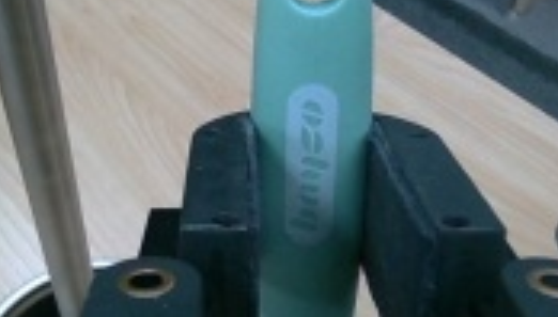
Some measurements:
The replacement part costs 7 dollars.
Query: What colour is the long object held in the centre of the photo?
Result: Teal green
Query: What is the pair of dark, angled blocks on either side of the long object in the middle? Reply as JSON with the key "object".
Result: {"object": "gripper jaws"}
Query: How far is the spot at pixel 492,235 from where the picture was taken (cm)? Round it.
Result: About 8cm
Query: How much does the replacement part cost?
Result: The replacement part costs 7 dollars.
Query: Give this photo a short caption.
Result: Gripper holding an upright object
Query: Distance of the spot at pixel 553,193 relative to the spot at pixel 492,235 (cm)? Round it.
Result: About 46cm
